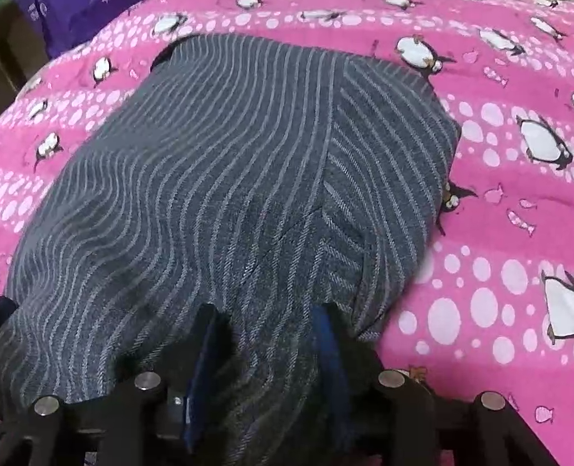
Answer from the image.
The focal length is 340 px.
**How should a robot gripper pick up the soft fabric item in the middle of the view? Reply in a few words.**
Pinch a fold and lift gently.

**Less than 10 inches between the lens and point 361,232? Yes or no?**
yes

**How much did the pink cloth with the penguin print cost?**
The photo doesn't show what the pink cloth cost, so I can't tell.

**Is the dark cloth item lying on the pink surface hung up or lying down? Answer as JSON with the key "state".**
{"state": "lying down"}

